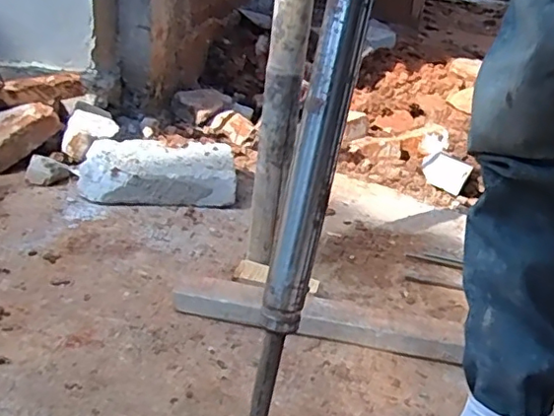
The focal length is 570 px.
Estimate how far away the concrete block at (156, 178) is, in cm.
132.4
